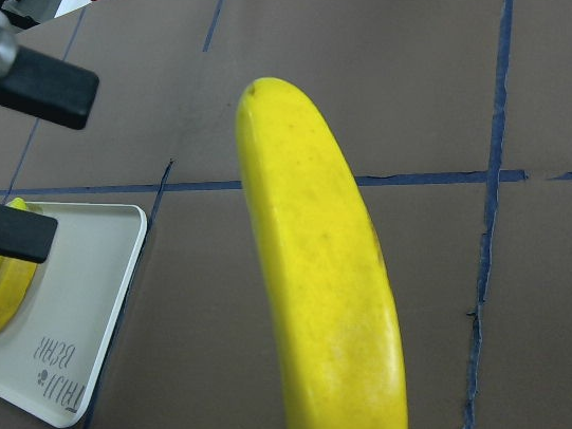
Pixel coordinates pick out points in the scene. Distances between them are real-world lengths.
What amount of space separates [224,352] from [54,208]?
422 mm

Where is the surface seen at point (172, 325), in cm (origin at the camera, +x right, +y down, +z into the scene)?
(-12.1, 11.9, 52.6)

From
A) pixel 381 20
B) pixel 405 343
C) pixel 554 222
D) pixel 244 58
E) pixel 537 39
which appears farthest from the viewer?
pixel 244 58

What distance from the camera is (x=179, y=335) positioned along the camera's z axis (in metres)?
0.52

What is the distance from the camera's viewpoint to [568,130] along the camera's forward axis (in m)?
0.37

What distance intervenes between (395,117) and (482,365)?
0.23m

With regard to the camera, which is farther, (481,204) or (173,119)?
(173,119)

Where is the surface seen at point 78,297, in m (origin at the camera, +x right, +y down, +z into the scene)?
(-0.265, 0.106, 0.633)

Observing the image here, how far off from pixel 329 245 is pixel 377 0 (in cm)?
47.7

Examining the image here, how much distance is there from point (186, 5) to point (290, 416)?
750mm

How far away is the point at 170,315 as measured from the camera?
53.2 centimetres

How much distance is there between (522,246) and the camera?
35.6 centimetres

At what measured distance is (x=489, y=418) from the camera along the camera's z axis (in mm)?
329

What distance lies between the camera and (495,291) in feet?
1.17

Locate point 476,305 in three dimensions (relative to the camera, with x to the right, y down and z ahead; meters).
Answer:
(0.141, 0.068, 0.360)

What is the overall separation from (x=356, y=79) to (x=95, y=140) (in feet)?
1.46

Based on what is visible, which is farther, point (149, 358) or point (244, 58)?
point (244, 58)

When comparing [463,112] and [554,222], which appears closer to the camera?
[554,222]

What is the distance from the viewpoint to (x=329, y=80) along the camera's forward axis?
0.53 metres

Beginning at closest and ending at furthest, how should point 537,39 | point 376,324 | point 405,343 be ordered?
1. point 376,324
2. point 405,343
3. point 537,39

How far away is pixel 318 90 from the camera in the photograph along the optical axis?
0.53 metres

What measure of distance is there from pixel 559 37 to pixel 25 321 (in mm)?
712

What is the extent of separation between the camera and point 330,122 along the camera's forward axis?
50.5cm
